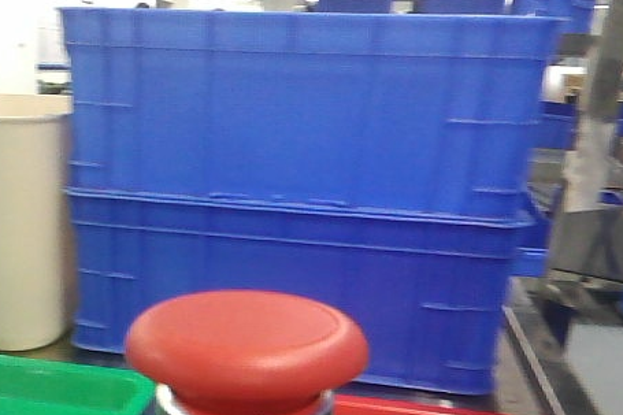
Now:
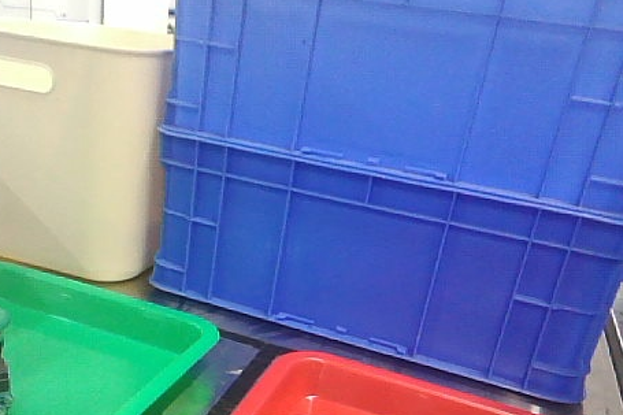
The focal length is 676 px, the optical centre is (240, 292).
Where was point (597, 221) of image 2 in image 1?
[484, 226]
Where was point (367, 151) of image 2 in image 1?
[271, 189]
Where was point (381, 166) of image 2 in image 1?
[286, 201]
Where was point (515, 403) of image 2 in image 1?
[438, 402]
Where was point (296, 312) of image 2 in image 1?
hidden
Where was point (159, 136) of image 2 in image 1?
[66, 198]
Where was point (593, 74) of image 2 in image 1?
[459, 99]
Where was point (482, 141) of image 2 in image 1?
[373, 168]
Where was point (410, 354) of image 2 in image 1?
hidden
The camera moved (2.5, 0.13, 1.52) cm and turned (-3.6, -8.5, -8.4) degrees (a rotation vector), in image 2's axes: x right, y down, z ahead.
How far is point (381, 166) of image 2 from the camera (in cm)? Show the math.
Same point in image 1: (286, 201)
Lens distortion: small
With the camera's turn undone = (286, 201) rotated by (3.6, 8.5, 8.4) degrees = (406, 170)
Disparity in x = 406 − 381 = 25 px
Pixels from centre = 406 − 240 = 166 px
Depth = (focal length × move right − pixels from centre × move ahead) ÷ disparity = (676 × 2.5 − 166 × 1.52) ÷ 25 = (1690 − 252.32) ÷ 25 = 1437.68 ÷ 25 = 57.5 cm
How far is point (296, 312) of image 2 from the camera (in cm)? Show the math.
Same point in image 1: hidden, so can't triangulate
Estimated depth ≈ 64.1 cm
